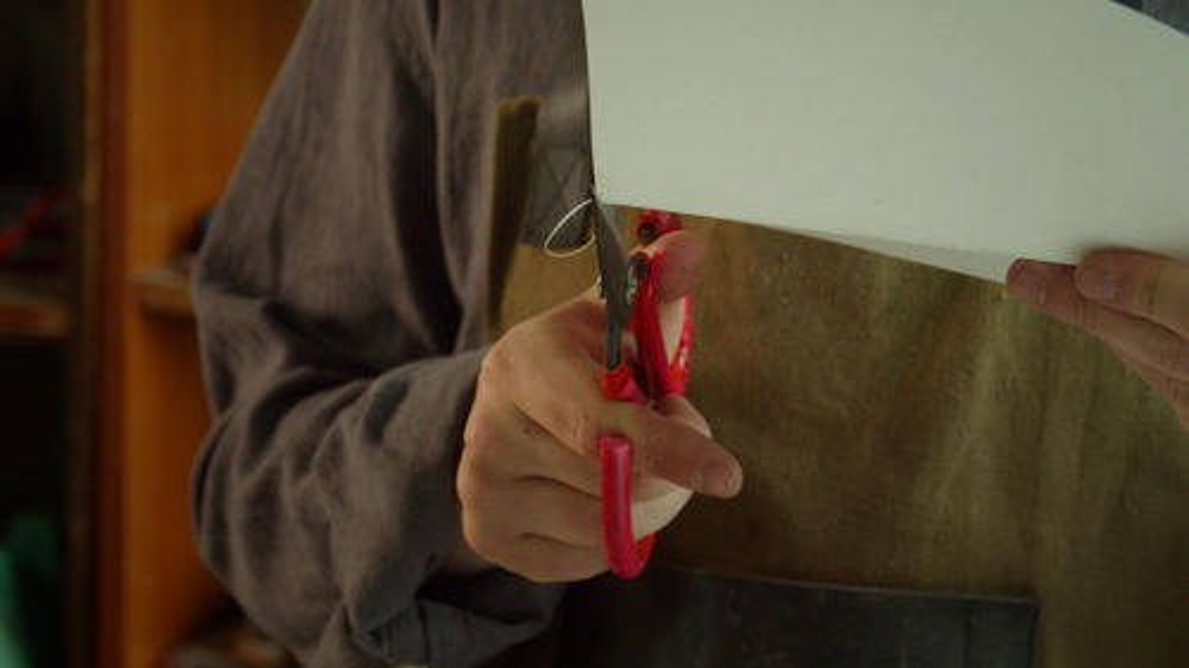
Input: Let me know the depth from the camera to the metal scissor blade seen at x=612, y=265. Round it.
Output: 63 cm
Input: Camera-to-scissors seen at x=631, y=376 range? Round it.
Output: 64 cm
